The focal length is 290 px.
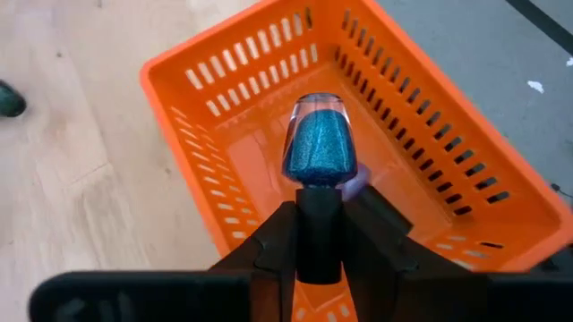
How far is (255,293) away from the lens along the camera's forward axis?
0.125 feet

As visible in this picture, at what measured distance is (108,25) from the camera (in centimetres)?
22.2

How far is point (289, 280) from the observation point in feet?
0.246

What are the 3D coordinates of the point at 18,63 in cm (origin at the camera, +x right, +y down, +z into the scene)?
(-20.1, -7.5, 21.9)

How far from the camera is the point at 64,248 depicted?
0.546ft

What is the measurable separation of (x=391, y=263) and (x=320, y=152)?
4.3 cm

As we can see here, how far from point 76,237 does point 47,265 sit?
2.0 cm

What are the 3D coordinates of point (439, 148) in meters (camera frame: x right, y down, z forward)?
(0.068, -0.006, 0.130)

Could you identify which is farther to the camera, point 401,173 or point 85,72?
point 85,72

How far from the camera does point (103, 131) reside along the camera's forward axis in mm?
190

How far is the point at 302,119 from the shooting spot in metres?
0.101

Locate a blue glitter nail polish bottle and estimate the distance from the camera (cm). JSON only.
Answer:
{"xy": [320, 148], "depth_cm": 9.5}

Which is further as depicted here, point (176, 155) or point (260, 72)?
point (260, 72)

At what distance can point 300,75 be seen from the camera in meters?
0.178

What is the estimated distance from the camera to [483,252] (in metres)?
0.108

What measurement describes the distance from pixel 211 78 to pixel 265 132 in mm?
43

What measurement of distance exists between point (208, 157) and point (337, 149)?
71 mm

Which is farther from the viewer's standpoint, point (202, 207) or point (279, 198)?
point (279, 198)
